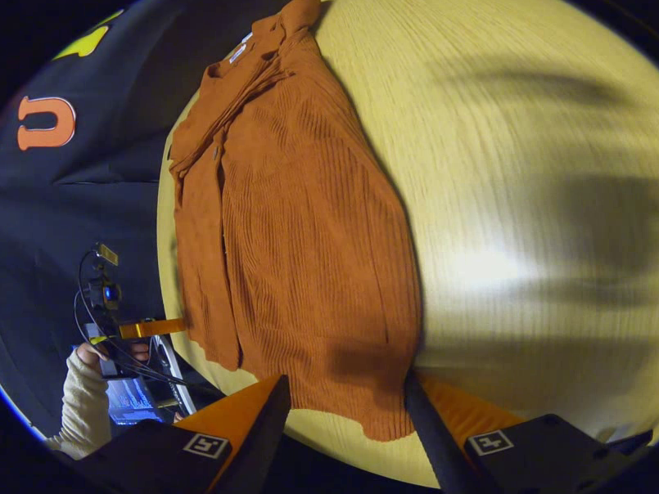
Please determine how far apart pixel (x=299, y=443) and pixel (x=380, y=225) are.
1: 17.6 in
2: 11.0 in
2
Please determine how far apart pixel (x=190, y=175) and pixel (x=557, y=262) are.
1: 20.0 in
2: 35.3 in
3: 62.4 in
4: 110.4 in
1
Please determine how far apart pixel (x=557, y=287) and pixel (x=443, y=250) are.
1: 4.7 in
2: 9.2 in
3: 2.4 in
4: 17.9 in
3
depth from camera for pixel (x=299, y=443)
1: 16.1 in
2: 8.4 in
2
Depth reading at pixel (x=178, y=136)?
1: 35.3 in
2: 17.9 in
3: 69.6 in
4: 9.1 in
2
Range to pixel (x=557, y=287)?
1: 1.7 in
2: 3.2 in
2
camera to pixel (x=443, y=250) distance pls
1: 4.8 in
2: 7.8 in
3: 12.7 in
4: 3.0 in
1
